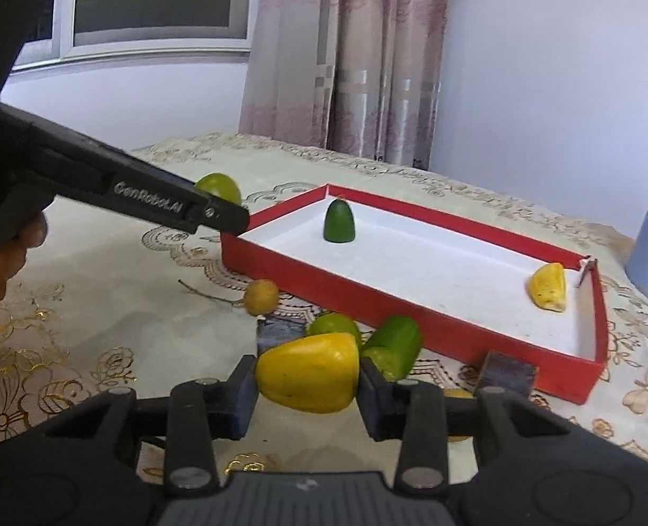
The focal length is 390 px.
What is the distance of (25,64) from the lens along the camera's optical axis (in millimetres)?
767

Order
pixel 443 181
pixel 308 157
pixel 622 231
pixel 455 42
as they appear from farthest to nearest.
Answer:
pixel 455 42, pixel 622 231, pixel 308 157, pixel 443 181

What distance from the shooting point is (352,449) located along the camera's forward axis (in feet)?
0.62

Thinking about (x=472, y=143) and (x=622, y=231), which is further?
(x=472, y=143)

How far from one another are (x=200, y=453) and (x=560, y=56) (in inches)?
53.03

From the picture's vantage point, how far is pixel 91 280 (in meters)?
0.30

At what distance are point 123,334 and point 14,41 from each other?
205 mm

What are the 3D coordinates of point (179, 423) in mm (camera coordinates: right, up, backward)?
(-29, -33, -72)

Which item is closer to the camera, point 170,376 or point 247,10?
point 170,376

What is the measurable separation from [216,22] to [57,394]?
117.2 cm

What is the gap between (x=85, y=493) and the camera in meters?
0.04

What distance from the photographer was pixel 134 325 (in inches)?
10.16

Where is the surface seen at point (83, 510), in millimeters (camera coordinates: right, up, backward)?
(-35, -36, -41)

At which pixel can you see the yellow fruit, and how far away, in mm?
(308, 379), 121 mm

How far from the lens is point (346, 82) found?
102.6cm

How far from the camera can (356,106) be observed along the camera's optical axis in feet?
3.42

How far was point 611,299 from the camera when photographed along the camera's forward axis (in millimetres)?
348

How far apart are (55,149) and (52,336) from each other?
173 millimetres
